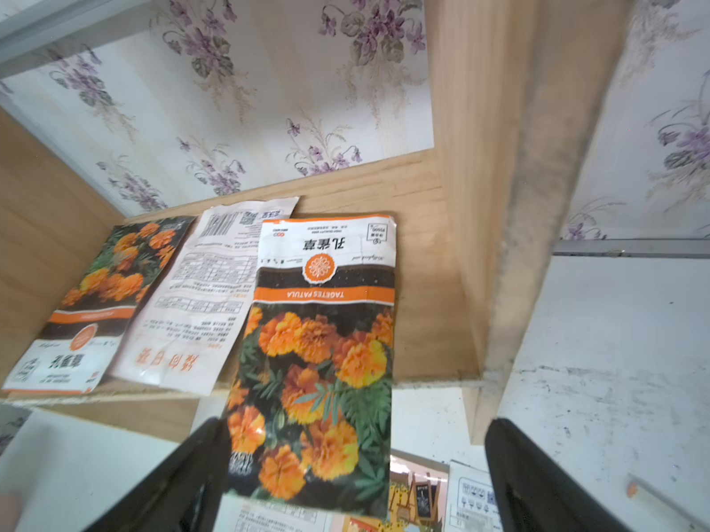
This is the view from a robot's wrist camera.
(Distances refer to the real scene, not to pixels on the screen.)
Query: need distance the spot at (5, 47) to the spot at (700, 278)
Reply in plain English.
Result: 89.4 cm
Query: what's the real distance the spot at (122, 256) to the spot at (58, 303)
Reply in plain English.
Result: About 6.7 cm, straight-line.
Query: Please compare the spot at (53, 101) and the spot at (58, 303) and say which is nearer to the camera. Reply in plain English.
Result: The spot at (58, 303) is nearer the lens.
Query: Hey, which is nearer the camera, the spot at (390, 372) or the spot at (149, 327)? Reply in plain English.
Result: It looks like the spot at (390, 372) is nearer.
Query: I'm trying to tell which is farther from the camera, the spot at (5, 47) or the spot at (122, 256). Reply in plain English.
Result: That's the spot at (5, 47).
Query: How far is the spot at (700, 278) from me, looking through this camera? Reply in plain English.
Result: Close to 35.8 cm.
